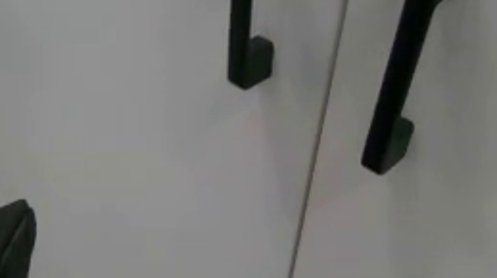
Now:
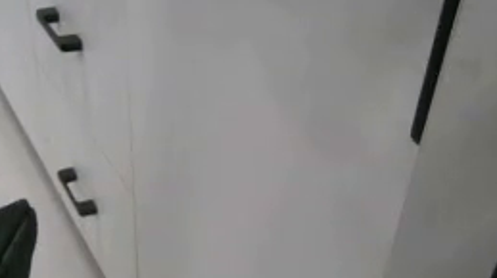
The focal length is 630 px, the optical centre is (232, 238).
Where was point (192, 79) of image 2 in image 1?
[20, 34]
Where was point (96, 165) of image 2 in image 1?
out of view
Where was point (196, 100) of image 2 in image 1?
[29, 53]
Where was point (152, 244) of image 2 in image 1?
[11, 185]
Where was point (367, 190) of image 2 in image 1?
[205, 117]
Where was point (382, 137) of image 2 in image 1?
[209, 76]
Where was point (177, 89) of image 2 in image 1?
[5, 43]
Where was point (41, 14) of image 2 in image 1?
out of view
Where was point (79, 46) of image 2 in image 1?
out of view
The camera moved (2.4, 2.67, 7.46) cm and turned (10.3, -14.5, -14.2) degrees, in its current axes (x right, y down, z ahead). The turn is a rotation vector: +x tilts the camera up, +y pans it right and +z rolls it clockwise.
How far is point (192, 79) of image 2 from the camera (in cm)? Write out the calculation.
Same point in image 1: (20, 34)
Lens distortion: small
Without the rotation = (20, 34) rotated by (-10.3, 14.5, 14.2) degrees = (229, 136)
Parallax in y = 136 - 79 = 57 px
Pixels from centre = 136 - 238 = -102 px
Depth = (focal length * move down - pixels from centre * move ahead) / parallax = (630 * 2.67 - (-102) * 7.46) / 57 = (1682.1 - (-760.92)) / 57 = 2443.02 / 57 = 42.9 cm
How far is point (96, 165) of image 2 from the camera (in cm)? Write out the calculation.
Same point in image 1: out of view, so can't triangulate
Estimated depth ~ 73.4 cm
